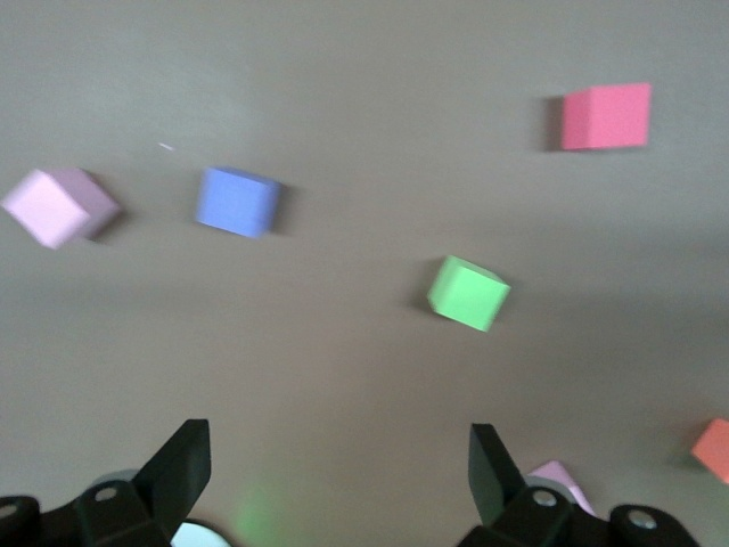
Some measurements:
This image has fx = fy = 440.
<question>If you subtract the horizontal image position of the light blue block @ (236, 202) from that of the green block @ (467, 293), measured from the left edge, is the result positive?</question>
<answer>yes</answer>
<question>Which half of the photo should I crop off to keep the light blue block @ (236, 202), right or left?</question>
<answer>right</answer>
<question>If my eyes are on the pink block @ (604, 116) and I'm where the camera is, should I glance right or left to spot the green block @ (467, 293)?</question>
<answer>left</answer>
<question>When adding a border on one side to centre the pink block @ (604, 116), which side is left without a border, left or right?</question>
<answer>left</answer>
<question>Measuring distance in pixels from the image's bottom edge, which of the pink block @ (604, 116) or the green block @ (467, 293) is farther?</question>
<answer>the pink block</answer>
